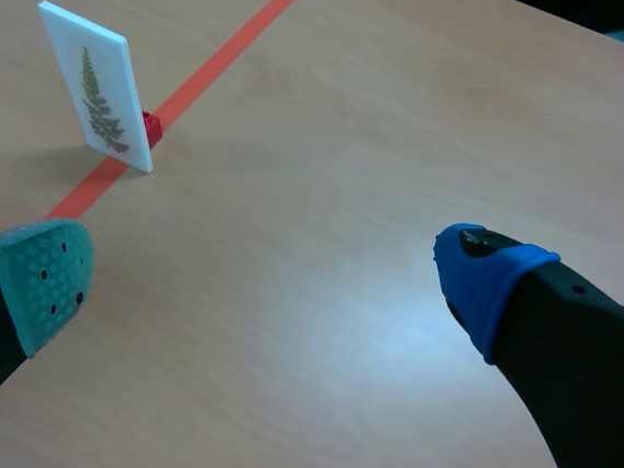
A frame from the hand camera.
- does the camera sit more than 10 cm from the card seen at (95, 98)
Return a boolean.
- true
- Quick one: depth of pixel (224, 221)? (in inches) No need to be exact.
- The depth is 13 in.
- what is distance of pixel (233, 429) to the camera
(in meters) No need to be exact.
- Approximately 0.26 m.
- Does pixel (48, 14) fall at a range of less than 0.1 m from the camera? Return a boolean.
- false
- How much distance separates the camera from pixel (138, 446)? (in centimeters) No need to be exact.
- Approximately 25 cm.
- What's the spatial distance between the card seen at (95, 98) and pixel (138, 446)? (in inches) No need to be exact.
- Around 9 in.
